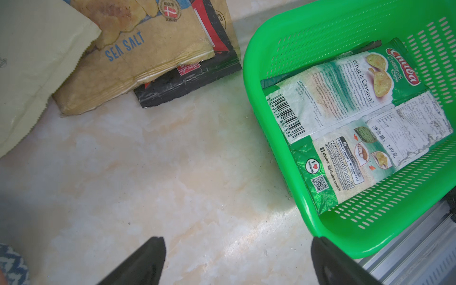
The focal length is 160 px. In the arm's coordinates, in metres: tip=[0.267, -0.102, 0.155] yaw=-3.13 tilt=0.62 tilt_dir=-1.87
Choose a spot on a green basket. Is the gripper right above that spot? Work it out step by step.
Green basket: pixel (320, 30)
Going straight down, the gripper lands at: (213, 199)
Offset right in the picture ≈ 0.124 m
Offset up in the picture ≈ 0.201 m
Picture right, in the arm's axes = (cos(yaw), sin(yaw)) = (cos(-3.13), sin(-3.13)) = (-1.000, -0.012)
Picture up, in the arm's axes = (-sin(yaw), cos(yaw)) = (0.012, -1.000)
Move = offset right * picture right + offset up * picture up = 0.124 * (-1.000, -0.012) + 0.201 * (0.012, -1.000) = (-0.122, -0.202) m
Target = tip + move = (0.267, -0.102) + (-0.122, -0.202) = (0.145, -0.304) m
Distance to move = sqrt((-0.122)^2 + (-0.202)^2) = 0.236 m
Lined up (within 0.02 m)? 0.236 >= 0.02, so no
